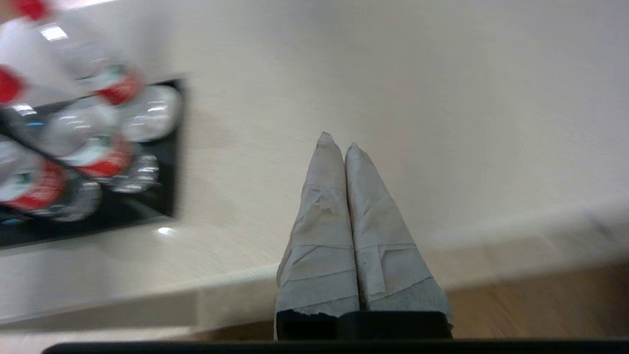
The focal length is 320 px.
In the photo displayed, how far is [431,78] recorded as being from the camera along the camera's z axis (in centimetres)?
48.6

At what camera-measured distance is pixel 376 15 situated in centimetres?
55.4

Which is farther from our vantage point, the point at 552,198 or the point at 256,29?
the point at 256,29

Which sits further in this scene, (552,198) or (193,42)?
(193,42)

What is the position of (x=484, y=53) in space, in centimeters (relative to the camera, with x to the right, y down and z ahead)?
(26.2, -19.5, 49.1)

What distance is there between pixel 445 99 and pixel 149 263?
18.39 inches

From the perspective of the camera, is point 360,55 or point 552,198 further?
point 360,55

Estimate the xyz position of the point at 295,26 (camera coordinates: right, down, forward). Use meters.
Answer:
(-0.037, -0.269, 0.560)

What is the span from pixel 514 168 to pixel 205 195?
1.371 ft

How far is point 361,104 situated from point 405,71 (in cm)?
9.2

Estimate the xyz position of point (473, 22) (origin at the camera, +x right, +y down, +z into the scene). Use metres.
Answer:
(0.259, -0.256, 0.518)

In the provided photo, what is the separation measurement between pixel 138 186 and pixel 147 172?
0.022m

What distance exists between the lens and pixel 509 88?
0.461m

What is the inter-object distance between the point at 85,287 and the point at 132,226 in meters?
0.089

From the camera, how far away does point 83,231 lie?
16.76 inches

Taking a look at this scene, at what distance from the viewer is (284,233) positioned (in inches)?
16.13

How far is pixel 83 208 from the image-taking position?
436 mm

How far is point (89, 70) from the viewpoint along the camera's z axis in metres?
0.389

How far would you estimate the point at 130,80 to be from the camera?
44.7 centimetres

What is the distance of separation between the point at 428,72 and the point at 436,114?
7.9cm

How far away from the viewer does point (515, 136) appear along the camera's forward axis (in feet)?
1.415
